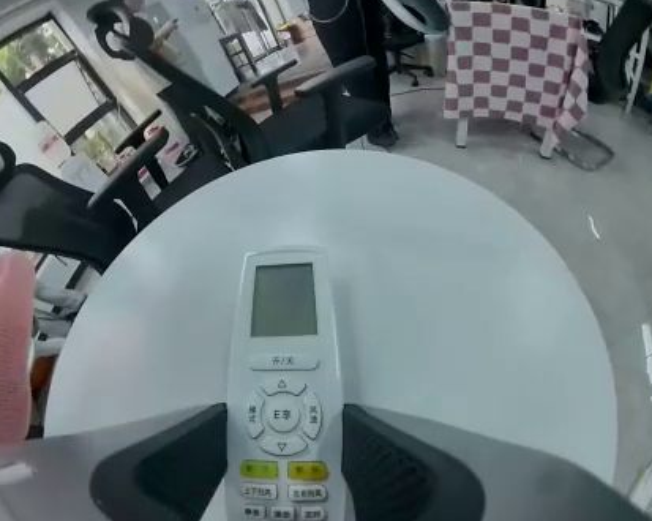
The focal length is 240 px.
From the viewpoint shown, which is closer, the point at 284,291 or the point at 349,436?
the point at 349,436

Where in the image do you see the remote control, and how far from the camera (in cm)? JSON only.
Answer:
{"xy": [286, 414], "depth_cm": 8.2}

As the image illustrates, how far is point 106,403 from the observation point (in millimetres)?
126

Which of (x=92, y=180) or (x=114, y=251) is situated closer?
(x=114, y=251)

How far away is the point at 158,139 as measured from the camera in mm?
386

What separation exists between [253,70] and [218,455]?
17.280ft

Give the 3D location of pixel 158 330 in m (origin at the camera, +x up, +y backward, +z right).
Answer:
(-0.056, -0.160, -0.138)

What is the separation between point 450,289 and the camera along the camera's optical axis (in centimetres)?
12.8

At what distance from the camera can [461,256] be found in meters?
0.138

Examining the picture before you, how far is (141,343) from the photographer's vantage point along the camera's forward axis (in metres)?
0.156

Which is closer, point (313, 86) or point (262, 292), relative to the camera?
point (262, 292)

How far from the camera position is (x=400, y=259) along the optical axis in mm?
148

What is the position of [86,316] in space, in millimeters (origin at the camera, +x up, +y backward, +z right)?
(-63, -202, -298)

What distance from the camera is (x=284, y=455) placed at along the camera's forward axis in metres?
0.073

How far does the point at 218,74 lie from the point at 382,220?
4063 mm

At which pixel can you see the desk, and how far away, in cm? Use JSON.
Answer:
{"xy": [464, 303], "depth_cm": 12.2}

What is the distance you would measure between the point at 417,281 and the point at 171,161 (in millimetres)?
2974

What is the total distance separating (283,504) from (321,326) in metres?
0.076

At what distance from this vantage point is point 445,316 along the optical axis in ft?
0.395

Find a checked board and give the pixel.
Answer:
[515,57]
